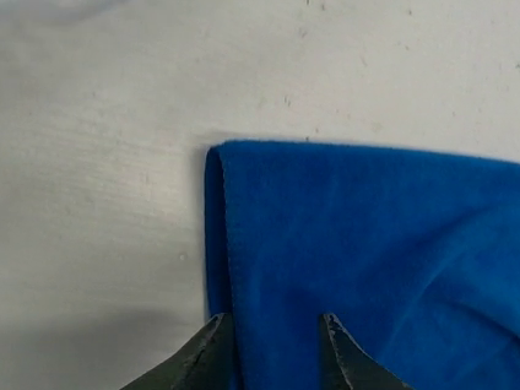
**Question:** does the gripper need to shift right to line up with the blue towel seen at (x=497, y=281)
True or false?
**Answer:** True.

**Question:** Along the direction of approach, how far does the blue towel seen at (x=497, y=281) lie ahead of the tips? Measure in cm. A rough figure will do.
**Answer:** About 8 centimeters.

